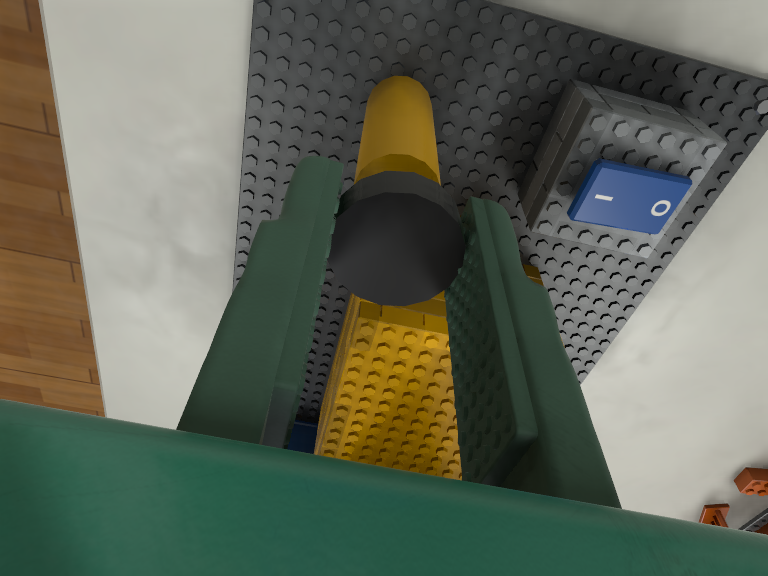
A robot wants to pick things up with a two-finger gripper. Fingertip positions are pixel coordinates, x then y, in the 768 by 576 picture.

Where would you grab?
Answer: [[507, 143], [706, 177]]

